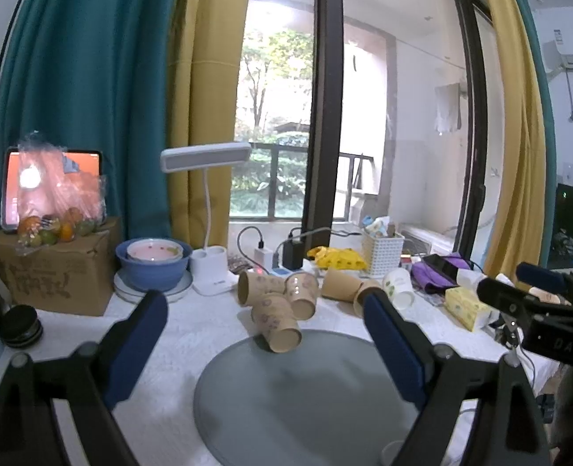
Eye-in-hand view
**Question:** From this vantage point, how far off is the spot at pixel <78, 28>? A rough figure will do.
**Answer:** 320 mm

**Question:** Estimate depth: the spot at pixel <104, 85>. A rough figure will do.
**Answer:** 428 mm

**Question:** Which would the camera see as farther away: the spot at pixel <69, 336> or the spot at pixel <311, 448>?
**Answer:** The spot at pixel <69, 336>

